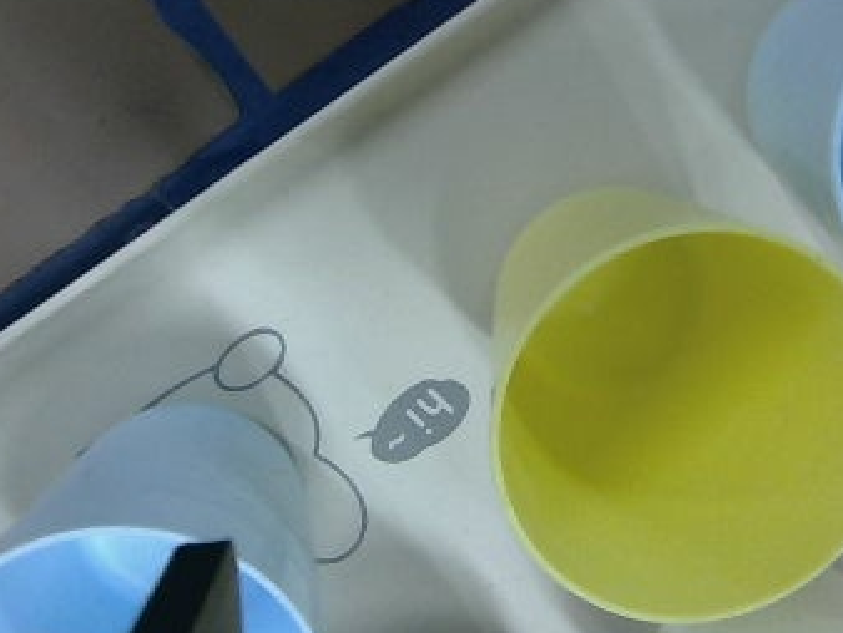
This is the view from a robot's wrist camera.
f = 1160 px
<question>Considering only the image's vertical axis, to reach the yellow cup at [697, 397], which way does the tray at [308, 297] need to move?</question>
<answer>Down.</answer>
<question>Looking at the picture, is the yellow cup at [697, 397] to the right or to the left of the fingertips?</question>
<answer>Right.</answer>
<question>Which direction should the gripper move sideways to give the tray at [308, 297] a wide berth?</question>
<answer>Right.</answer>
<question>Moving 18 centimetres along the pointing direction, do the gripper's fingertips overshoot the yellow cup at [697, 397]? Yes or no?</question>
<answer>Yes.</answer>
